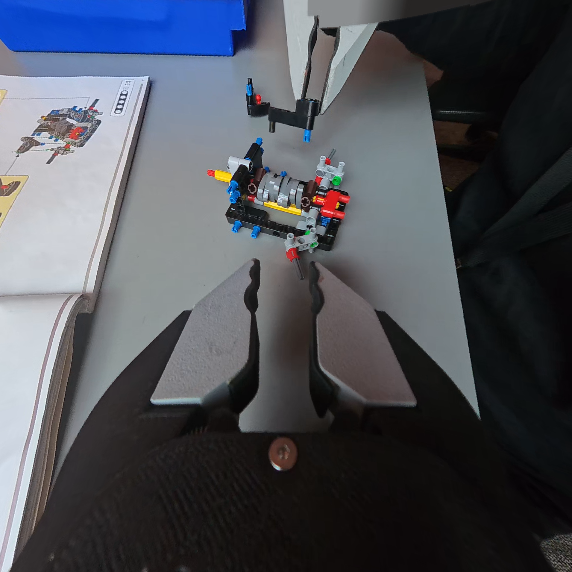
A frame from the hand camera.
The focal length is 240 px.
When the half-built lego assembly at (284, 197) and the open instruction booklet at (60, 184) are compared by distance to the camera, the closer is the half-built lego assembly.
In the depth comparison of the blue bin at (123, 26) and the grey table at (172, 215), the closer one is the grey table.
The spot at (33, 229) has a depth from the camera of 18 centimetres.
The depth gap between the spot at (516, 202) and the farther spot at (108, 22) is 8 centimetres.
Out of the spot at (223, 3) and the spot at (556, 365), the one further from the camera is the spot at (223, 3).
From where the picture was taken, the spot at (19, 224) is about 19 centimetres away.
